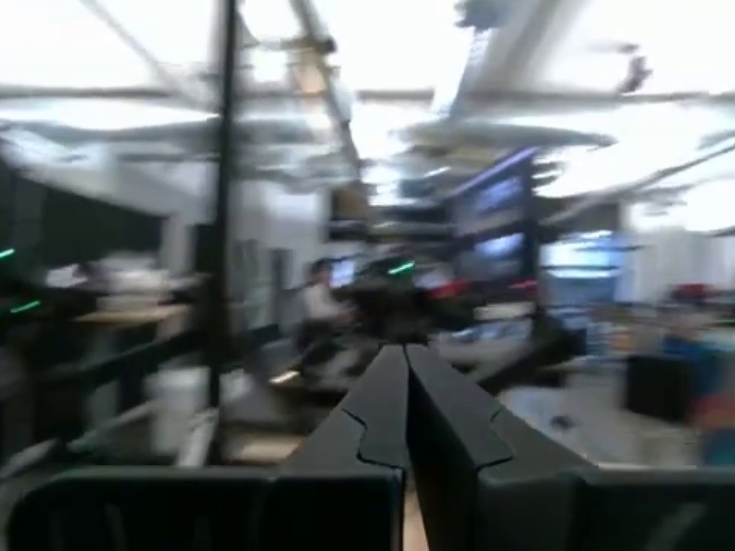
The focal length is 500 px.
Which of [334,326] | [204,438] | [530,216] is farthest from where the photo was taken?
[530,216]

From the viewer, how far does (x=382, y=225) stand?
15.063 feet

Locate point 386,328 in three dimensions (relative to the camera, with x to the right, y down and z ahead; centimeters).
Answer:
(2.4, 6.7, 63.4)

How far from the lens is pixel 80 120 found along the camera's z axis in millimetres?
3803

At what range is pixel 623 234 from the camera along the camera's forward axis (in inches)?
181.90

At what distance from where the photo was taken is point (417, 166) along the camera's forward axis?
4.54 metres

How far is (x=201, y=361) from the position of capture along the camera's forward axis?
74.1 cm

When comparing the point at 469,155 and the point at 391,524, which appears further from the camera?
the point at 469,155

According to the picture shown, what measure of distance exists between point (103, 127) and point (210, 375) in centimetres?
378.4

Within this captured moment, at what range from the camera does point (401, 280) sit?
0.69m

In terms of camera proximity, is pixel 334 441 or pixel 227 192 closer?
pixel 334 441

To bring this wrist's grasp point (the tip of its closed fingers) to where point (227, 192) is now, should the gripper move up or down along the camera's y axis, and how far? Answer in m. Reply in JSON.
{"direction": "up", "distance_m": 0.143}

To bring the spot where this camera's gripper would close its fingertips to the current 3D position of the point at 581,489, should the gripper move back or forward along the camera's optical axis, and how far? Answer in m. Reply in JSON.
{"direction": "back", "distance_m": 0.072}

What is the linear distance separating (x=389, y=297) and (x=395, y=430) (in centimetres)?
59.8

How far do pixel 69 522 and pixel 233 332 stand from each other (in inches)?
29.33

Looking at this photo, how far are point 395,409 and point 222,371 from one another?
0.72 m

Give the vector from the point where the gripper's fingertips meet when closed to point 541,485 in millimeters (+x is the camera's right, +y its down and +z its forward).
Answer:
(7, 0, -64)

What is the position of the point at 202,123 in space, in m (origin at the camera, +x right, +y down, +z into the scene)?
(-1.286, -1.192, 3.848)

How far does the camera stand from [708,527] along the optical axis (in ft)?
0.12

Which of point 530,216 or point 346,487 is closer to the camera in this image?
point 346,487

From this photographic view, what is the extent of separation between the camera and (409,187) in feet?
14.97

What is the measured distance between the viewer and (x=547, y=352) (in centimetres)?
81.8

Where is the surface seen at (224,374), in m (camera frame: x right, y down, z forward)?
(-0.218, 0.150, 0.750)

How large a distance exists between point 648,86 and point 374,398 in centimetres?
447.1

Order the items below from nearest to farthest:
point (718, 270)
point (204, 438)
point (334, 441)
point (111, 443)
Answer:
point (334, 441) < point (204, 438) < point (111, 443) < point (718, 270)

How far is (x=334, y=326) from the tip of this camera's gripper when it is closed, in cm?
56.2
